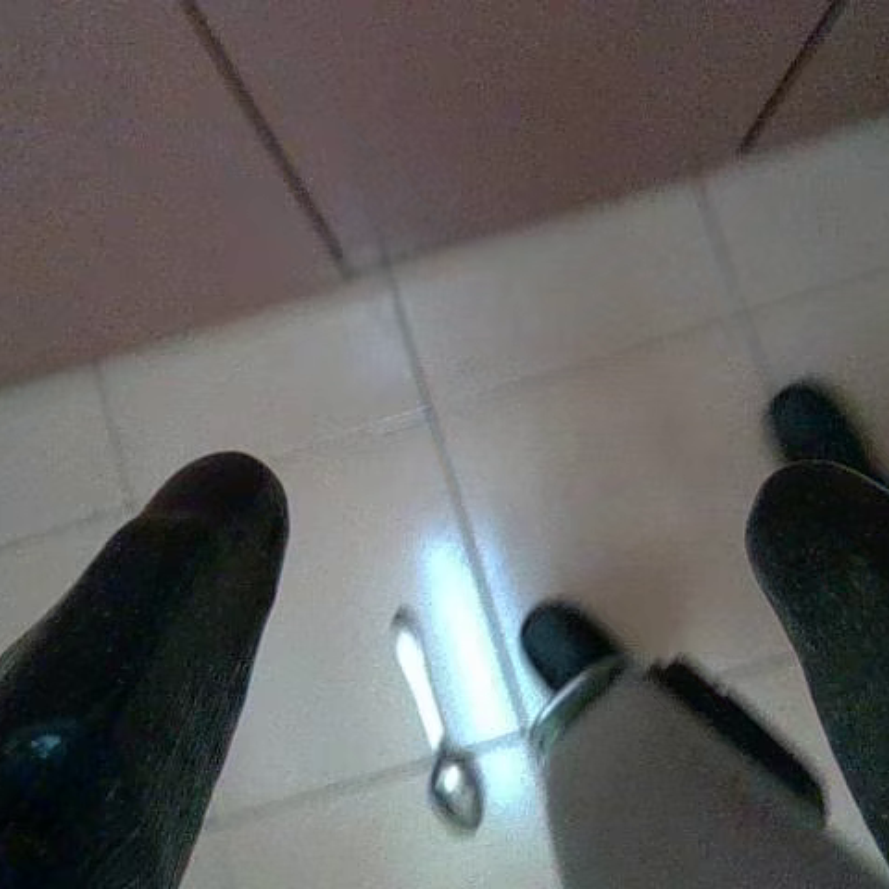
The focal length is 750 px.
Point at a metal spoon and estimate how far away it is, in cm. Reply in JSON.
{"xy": [454, 786], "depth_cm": 64.3}
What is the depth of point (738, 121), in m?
0.592
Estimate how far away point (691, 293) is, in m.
0.653
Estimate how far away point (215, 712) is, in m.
0.077
